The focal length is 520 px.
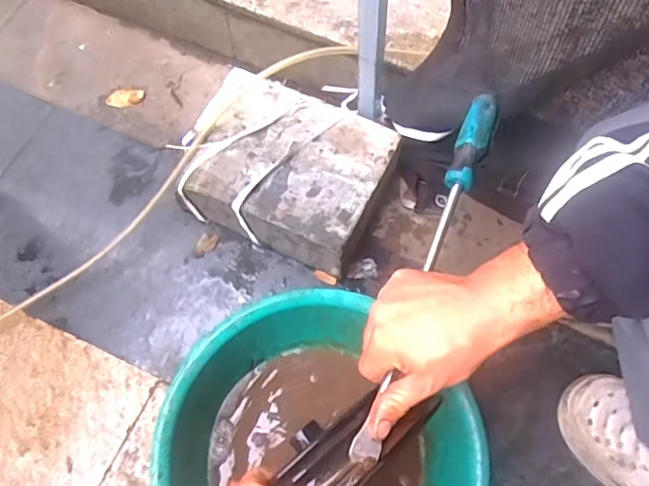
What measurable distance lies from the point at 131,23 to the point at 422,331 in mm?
792

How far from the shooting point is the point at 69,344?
2.324 ft

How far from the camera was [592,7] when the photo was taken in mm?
391

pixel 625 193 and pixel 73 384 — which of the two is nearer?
pixel 625 193

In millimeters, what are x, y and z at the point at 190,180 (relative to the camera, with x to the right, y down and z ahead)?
(-178, -84, 694)

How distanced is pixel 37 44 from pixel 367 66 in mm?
608

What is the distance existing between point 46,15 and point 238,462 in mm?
815

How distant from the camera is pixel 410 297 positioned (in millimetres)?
418

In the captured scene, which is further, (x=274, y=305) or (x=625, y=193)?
(x=274, y=305)

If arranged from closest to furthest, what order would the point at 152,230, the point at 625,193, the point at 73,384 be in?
1. the point at 625,193
2. the point at 73,384
3. the point at 152,230

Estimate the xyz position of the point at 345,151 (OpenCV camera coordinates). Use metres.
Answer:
(0.028, -0.124, 0.705)

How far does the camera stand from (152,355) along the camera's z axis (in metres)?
0.705

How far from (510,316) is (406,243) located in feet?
1.296

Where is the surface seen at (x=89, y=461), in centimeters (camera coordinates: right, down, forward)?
(-29.5, 27.4, 65.4)

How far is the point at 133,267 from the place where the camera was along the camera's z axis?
747 mm

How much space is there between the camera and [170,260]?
758mm

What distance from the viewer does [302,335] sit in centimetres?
67.6

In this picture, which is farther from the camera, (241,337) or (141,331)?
(141,331)

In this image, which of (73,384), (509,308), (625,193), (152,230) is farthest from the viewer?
(152,230)

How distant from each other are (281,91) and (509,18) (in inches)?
14.11

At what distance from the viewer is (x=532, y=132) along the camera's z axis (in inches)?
25.04

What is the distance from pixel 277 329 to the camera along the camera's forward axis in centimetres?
63.8

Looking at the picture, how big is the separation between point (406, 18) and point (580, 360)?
0.528 m
